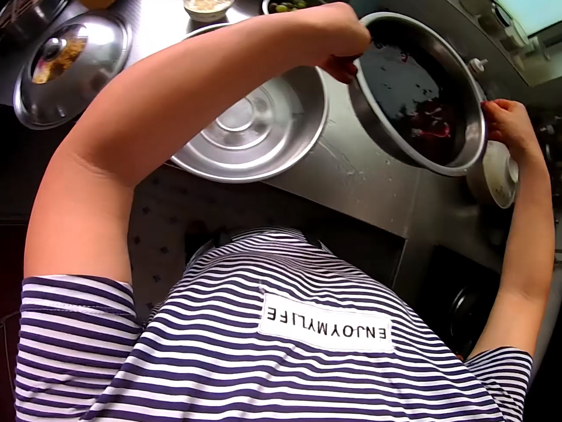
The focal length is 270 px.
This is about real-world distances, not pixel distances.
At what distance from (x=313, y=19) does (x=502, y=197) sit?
68.8cm

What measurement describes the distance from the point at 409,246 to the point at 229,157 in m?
0.448

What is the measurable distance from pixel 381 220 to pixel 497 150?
16.41 inches

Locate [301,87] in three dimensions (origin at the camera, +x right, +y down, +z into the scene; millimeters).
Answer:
(45, -260, 516)

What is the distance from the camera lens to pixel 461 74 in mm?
314

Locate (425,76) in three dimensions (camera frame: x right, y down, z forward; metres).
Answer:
(0.221, -0.209, 0.327)

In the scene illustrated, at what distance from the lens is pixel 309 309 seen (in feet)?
0.729

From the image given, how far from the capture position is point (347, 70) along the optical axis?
0.233 m

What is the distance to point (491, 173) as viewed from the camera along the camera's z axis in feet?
1.721

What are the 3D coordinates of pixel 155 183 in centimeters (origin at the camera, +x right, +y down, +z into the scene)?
(-63.4, -14.8, 123.6)

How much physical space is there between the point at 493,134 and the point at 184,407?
481 mm

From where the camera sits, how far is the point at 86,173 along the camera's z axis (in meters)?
0.121

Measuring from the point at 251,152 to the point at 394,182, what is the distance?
12.87 inches

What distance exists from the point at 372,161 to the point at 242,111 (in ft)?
0.969

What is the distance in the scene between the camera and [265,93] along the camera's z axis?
50.3 cm

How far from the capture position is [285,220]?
1.299m

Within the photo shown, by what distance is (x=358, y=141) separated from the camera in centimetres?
55.0

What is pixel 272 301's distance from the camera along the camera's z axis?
20.9 cm
